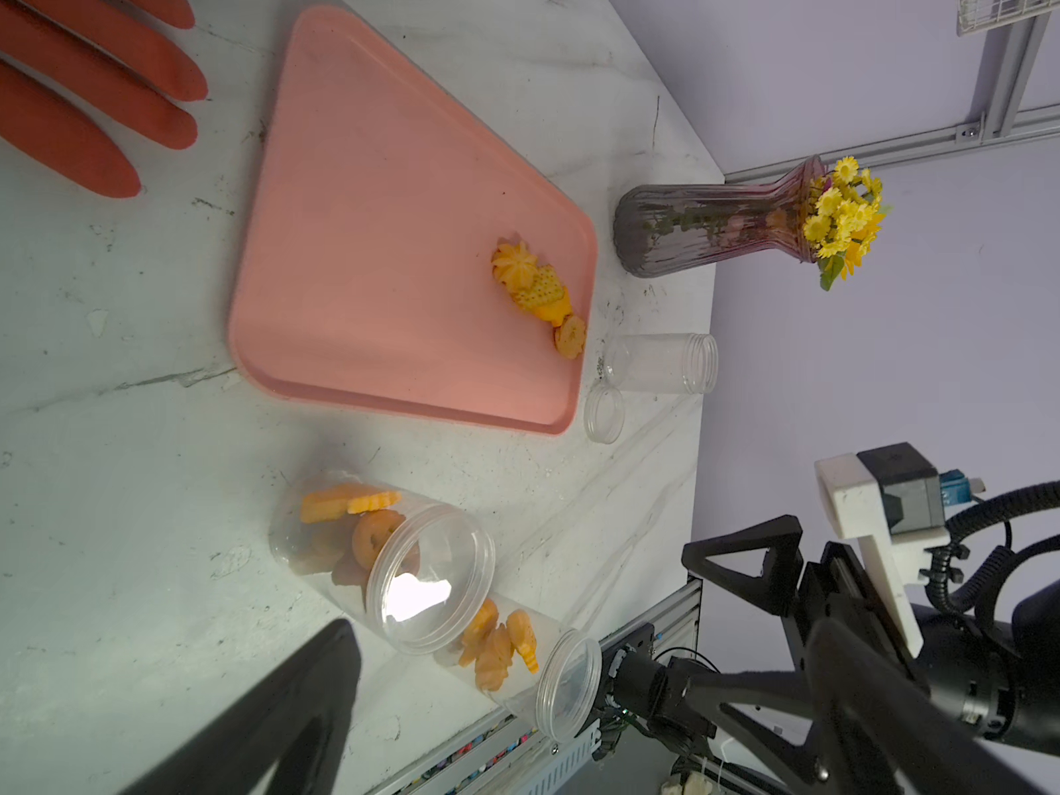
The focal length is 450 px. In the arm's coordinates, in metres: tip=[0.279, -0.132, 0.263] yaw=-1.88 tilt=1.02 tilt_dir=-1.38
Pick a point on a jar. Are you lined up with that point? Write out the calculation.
Jar: at (385, 550)
Where the gripper would land, going straight down: (209, 479)
Gap right in the picture ≈ 0.033 m
Gap up in the picture ≈ -0.021 m
Picture right, in the arm's axes = (cos(yaw), sin(yaw)) = (cos(-1.88), sin(-1.88)) = (-0.304, -0.953)
Picture up, in the arm's axes = (-sin(yaw), cos(yaw)) = (0.953, -0.304)
Move = gap right × picture right + gap up × picture up = 0.033 × (-0.304, -0.953) + (-0.021) × (0.953, -0.304) = (-0.030, -0.025) m
New position = tip + move = (0.279, -0.132) + (-0.030, -0.025) = (0.249, -0.157) m
Length of the move = √((-0.030)² + (-0.025)²) = 0.039 m
Lined up (within 0.02 m)? 0.039 ≥ 0.02, so no
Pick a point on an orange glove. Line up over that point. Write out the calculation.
Orange glove: at (93, 81)
Where the gripper would land, going straight down: (209, 479)
Gap right in the picture ≈ -0.039 m
Gap up in the picture ≈ 0.167 m
Picture right, in the arm's axes = (cos(yaw), sin(yaw)) = (cos(-1.88), sin(-1.88)) = (-0.304, -0.953)
Picture up, in the arm's axes = (-sin(yaw), cos(yaw)) = (0.953, -0.304)
Move = gap right × picture right + gap up × picture up = -0.039 × (-0.304, -0.953) + 0.167 × (0.953, -0.304) = (0.171, -0.014) m
New position = tip + move = (0.279, -0.132) + (0.171, -0.014) = (0.450, -0.146) m
Length of the move = √(0.171² + (-0.014)²) = 0.172 m
Lined up already (within 0.02 m)? 0.172 ≥ 0.02, so no
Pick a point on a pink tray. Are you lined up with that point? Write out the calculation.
Pink tray: at (371, 318)
Where the gripper would land, going straight down: (209, 479)
Gap right in the picture ≈ 0.088 m
Gap up in the picture ≈ 0.087 m
Picture right, in the arm's axes = (cos(yaw), sin(yaw)) = (cos(-1.88), sin(-1.88)) = (-0.304, -0.953)
Picture up, in the arm's axes = (-sin(yaw), cos(yaw)) = (0.953, -0.304)
Move = gap right × picture right + gap up × picture up = 0.088 × (-0.304, -0.953) + 0.087 × (0.953, -0.304) = (0.056, -0.110) m
New position = tip + move = (0.279, -0.132) + (0.056, -0.110) = (0.335, -0.242) m
Length of the move = √(0.056² + (-0.110)²) = 0.123 m
Lined up (within 0.02 m)? 0.123 ≥ 0.02, so no
